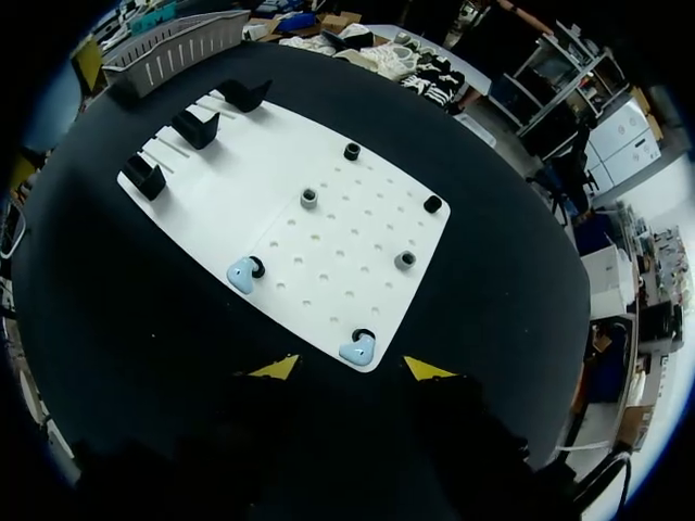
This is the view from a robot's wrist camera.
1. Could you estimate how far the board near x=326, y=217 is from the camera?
Its depth is about 0.159 meters.
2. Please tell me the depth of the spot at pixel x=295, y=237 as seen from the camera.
Depth: 0.151 meters.
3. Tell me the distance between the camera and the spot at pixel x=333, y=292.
Around 0.148 meters.
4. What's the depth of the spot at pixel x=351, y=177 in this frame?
The depth is 0.173 meters.
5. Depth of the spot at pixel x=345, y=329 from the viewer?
Maybe 0.144 meters.
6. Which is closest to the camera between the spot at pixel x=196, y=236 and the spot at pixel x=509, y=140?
That's the spot at pixel x=196, y=236.
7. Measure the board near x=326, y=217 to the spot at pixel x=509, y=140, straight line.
About 2.768 meters apart.
